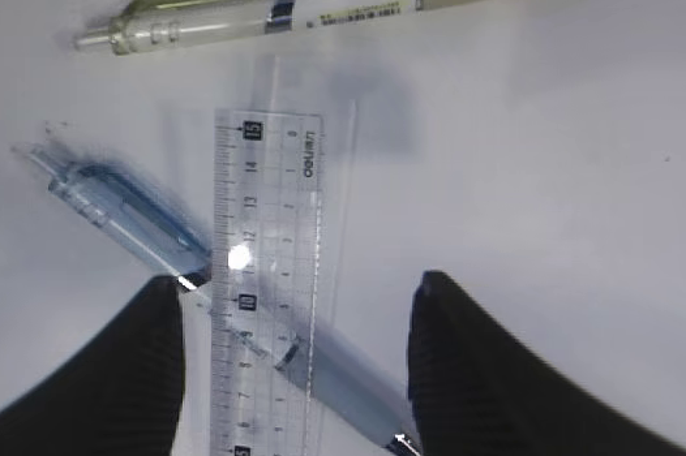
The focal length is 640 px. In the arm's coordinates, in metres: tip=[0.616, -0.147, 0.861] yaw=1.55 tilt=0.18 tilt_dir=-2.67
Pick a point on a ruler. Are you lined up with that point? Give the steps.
Ruler: pixel (268, 153)
Where the gripper would land: (304, 198)
Offset right in the image ≈ -0.010 m
Offset up in the image ≈ 0.012 m
Image right, in the arm's axes = (cos(yaw), sin(yaw)) = (cos(1.55), sin(1.55)) = (0.021, 1.000)
Image up, in the arm's axes = (-sin(yaw), cos(yaw)) = (-1.000, 0.021)
Move = offset right × image right + offset up × image up = -0.010 × (0.021, 1.000) + 0.012 × (-1.000, 0.021) = (-0.012, -0.010) m
Target = tip + move = (0.616, -0.147) + (-0.012, -0.010) = (0.604, -0.157) m
Distance to move = √((-0.012)² + (-0.010)²) = 0.016 m
Lined up (within 0.02 m)? 0.016 < 0.02, so yes
